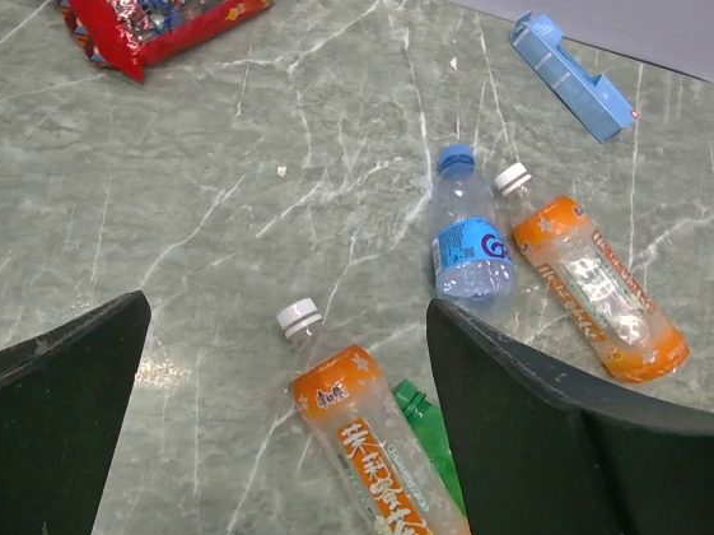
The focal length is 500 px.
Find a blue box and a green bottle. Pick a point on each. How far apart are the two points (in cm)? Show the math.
Blue box: pixel (593, 98), depth ≈ 54.7 cm
Green bottle: pixel (424, 417), depth ≈ 37.2 cm
Difference in the image plane ≈ 37.2 cm
Depth difference = 54.7 - 37.2 = 17.5 cm
Straight-line distance = sqrt(difference in the image plane^2 + depth difference^2) = sqrt(37.2^2 + 17.5^2) = 41.1 cm
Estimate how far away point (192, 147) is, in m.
0.43
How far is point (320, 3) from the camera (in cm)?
53.0
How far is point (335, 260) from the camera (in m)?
0.43
